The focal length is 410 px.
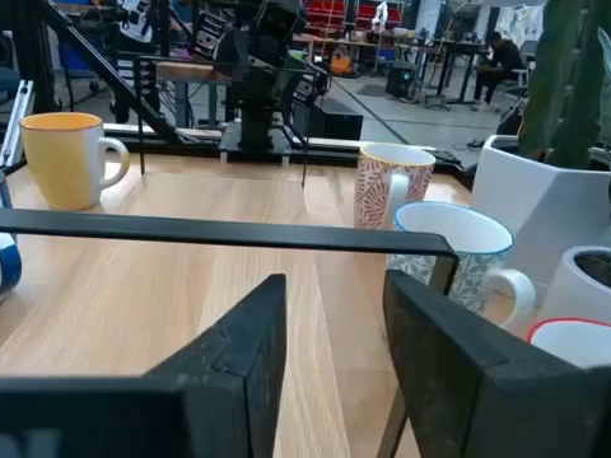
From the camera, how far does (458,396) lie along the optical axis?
6.9cm

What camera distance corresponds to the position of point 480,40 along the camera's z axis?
4.598 m

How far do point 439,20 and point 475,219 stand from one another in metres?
5.017

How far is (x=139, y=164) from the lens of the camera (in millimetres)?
659

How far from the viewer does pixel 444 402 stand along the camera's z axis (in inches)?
2.91

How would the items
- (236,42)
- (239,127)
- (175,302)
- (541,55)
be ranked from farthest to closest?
(239,127), (236,42), (541,55), (175,302)

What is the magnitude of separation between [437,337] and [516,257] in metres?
0.382

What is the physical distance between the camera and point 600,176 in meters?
0.346

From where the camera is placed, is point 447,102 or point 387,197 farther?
point 447,102

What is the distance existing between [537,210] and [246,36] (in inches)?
15.73

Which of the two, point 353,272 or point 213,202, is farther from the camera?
point 213,202

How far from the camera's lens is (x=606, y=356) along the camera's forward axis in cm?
21.0

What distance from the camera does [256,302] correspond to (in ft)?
0.286

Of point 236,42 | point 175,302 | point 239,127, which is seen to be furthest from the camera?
point 239,127

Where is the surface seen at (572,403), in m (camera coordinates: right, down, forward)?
(0.028, 0.018, 0.044)

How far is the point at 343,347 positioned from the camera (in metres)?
0.324

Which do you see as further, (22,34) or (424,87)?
(424,87)

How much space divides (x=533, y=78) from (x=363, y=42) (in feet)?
15.573

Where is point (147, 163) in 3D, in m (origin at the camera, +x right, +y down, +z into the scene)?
(-0.261, -0.108, 0.670)

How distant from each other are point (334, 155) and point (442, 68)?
4.535 metres

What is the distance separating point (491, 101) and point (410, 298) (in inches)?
197.42

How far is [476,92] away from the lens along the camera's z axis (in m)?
4.596

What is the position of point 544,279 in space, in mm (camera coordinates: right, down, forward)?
(228, 48, 401)
